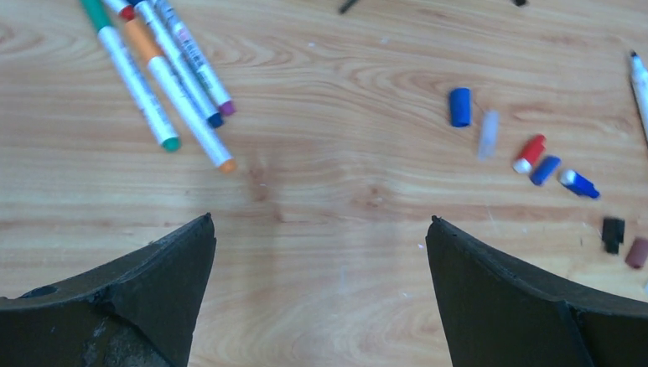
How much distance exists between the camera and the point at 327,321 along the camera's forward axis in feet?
0.87

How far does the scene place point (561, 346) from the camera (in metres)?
0.07

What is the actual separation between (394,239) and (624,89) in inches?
12.08

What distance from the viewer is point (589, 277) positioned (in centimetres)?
33.0

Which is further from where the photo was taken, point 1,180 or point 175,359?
point 1,180

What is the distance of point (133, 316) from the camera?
0.08m

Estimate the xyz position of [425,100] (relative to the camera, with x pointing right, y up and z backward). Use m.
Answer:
(0.087, 0.071, -0.309)

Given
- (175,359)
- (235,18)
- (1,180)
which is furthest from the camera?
(235,18)

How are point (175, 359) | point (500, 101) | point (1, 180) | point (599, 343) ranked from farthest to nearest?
point (500, 101), point (1, 180), point (175, 359), point (599, 343)

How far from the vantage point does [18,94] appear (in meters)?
0.23

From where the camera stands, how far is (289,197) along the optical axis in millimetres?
269

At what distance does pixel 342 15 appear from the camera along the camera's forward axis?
30.0 centimetres

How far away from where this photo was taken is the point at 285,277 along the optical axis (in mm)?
261

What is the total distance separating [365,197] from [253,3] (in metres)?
0.17

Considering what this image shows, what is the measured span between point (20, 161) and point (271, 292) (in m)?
0.18

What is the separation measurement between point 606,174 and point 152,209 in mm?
408

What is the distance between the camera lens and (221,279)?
0.25 m

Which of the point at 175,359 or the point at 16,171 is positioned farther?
the point at 16,171

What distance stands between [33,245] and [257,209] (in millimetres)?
141

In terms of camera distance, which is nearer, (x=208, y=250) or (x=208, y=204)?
(x=208, y=250)

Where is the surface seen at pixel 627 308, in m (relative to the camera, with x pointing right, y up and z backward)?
(0.054, -0.022, -0.064)

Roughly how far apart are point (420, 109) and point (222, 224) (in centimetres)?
18.6

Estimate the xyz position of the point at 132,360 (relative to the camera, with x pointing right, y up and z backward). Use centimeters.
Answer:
(-4.5, -4.2, -8.4)
